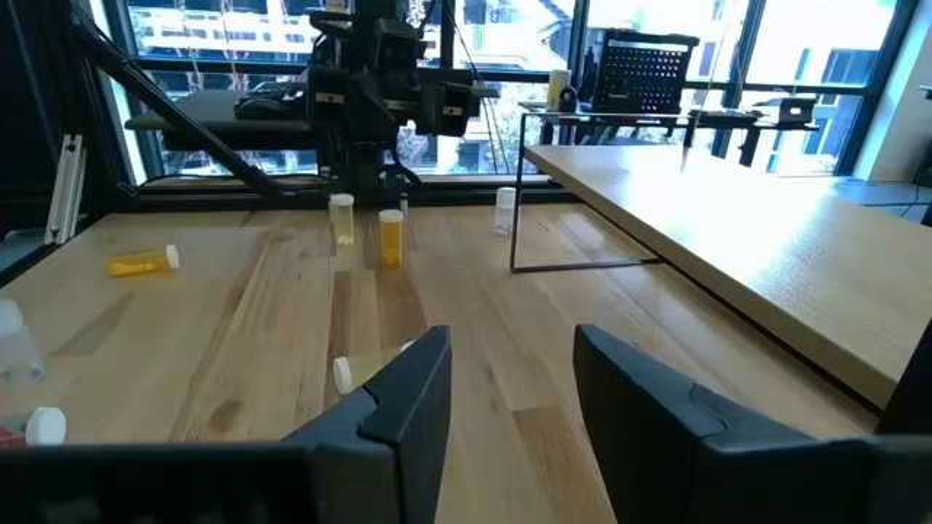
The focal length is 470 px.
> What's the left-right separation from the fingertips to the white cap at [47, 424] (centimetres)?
27.0 left
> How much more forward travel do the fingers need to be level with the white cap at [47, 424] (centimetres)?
13.3
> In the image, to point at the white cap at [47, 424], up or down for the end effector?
down
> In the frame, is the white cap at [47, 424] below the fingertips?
yes
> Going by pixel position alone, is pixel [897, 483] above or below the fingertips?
below
